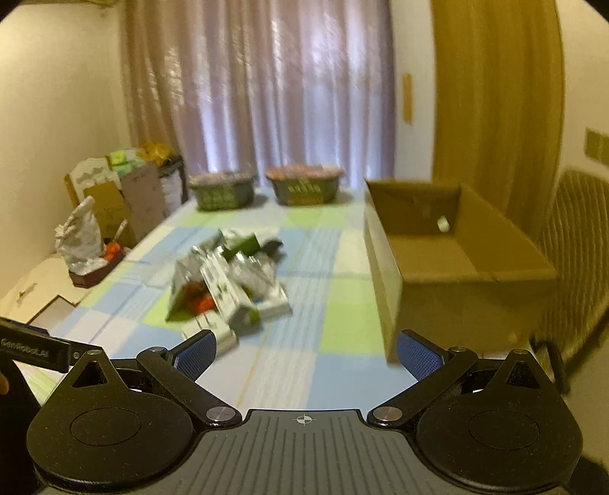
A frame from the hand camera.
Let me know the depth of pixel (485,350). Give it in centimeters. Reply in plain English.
In this image, the depth of pixel (485,350) is roughly 30.2 centimetres.
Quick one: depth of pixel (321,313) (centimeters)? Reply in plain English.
From the lens, pixel (321,313) is about 41.3 centimetres away.
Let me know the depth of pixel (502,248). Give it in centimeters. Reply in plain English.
Pixel (502,248) has a depth from the camera of 36.8 centimetres.
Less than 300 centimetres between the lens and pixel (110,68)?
yes
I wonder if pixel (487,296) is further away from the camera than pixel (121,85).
no
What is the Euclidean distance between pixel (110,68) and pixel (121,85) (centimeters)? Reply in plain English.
The vector from pixel (110,68) to pixel (121,85) has a length of 20.0 centimetres.
